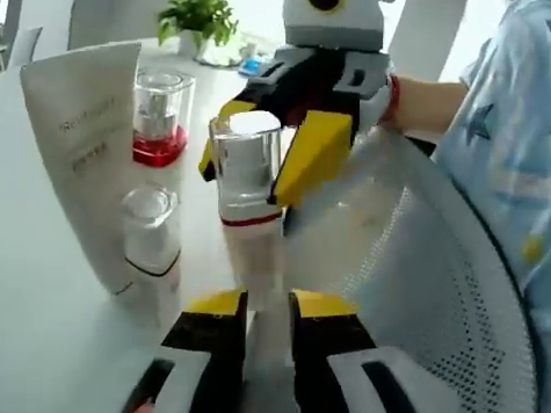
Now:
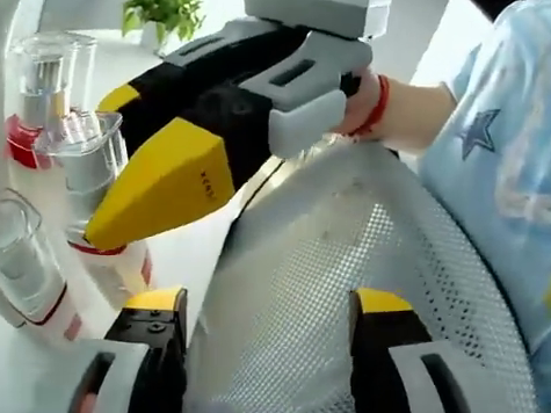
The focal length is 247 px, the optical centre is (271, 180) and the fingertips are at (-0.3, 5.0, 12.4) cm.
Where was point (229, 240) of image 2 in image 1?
[287, 224]
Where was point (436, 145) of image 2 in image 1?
[449, 133]
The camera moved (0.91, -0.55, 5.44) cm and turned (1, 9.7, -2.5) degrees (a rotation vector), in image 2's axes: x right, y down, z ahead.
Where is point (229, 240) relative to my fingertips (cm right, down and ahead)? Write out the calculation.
In image 1: (287, 224)
Lens distortion: too large to triangulate
Estimated depth ≈ 25.0 cm
Right of the camera ≈ -4.5 cm
Down from the camera ≈ 6.2 cm
From the fingertips = (right, down, depth) - fingertips = (-4.5, 6.2, 25.0) - (-0.3, 5.0, 12.4) = (-4.2, 1.2, 12.6) cm
Between the fingers? no
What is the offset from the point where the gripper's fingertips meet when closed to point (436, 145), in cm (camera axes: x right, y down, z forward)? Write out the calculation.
In image 1: (449, 133)
Lens distortion: too large to triangulate
Estimated depth ≈ 14.6 cm
Right of the camera ≈ 11.8 cm
Down from the camera ≈ -2.5 cm
From the fingertips = (right, down, depth) - fingertips = (11.8, -2.5, 14.6) - (-0.3, 5.0, 12.4) = (12.1, -7.5, 2.2) cm
Between the fingers? no
